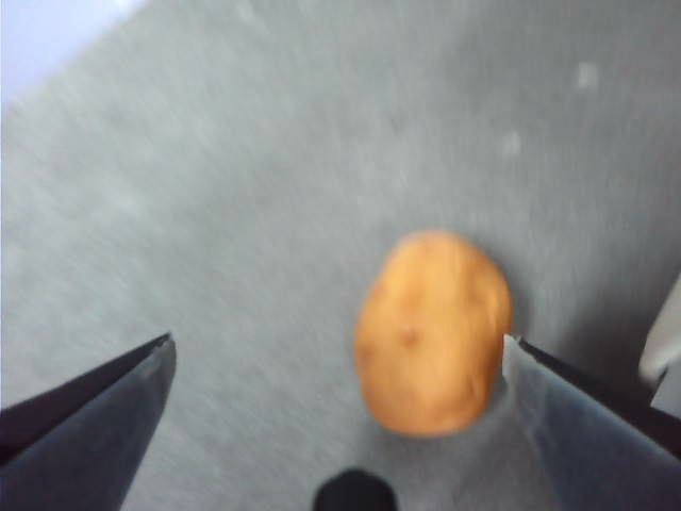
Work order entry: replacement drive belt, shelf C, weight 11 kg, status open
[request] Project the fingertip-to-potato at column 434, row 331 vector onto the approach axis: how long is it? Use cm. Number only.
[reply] 4.3
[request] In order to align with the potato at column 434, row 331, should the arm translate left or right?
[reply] right
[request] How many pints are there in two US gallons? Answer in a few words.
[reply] 16 US pints
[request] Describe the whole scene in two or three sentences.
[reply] A rounded, lumpy orange object rests on a plain grey surface, near the right-hand jaw of a dark gripper. Part of a whitish item shows at the right edge, and a pale bluish area fills the top left corner. The picture is rather blurry.
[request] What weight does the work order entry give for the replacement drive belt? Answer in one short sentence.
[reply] The entry gives a weight of 11 kg.
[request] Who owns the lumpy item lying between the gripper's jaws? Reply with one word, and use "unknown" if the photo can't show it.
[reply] Unknown
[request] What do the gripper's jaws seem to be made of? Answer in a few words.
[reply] Dark plastic or rubber, it seems
